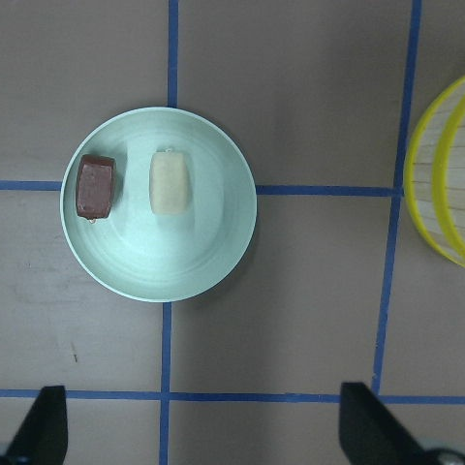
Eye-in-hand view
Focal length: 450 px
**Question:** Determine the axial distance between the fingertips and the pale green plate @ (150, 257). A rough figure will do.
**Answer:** 33 centimeters

